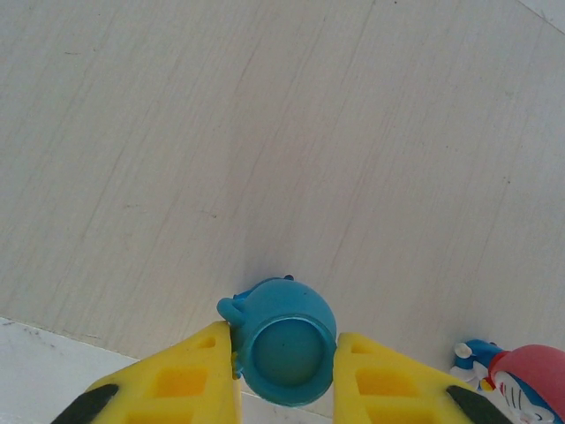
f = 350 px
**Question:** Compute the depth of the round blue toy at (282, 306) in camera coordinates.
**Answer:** about 8.5 cm

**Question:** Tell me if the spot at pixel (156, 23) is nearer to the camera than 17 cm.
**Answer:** yes

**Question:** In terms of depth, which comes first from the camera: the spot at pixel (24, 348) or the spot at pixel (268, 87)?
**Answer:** the spot at pixel (268, 87)

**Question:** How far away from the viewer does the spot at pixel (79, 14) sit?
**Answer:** about 11.1 cm

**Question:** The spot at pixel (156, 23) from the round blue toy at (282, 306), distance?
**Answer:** about 10.3 cm

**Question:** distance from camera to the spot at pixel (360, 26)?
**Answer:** about 13.7 cm

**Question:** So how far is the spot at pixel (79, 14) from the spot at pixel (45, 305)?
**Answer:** about 9.4 cm

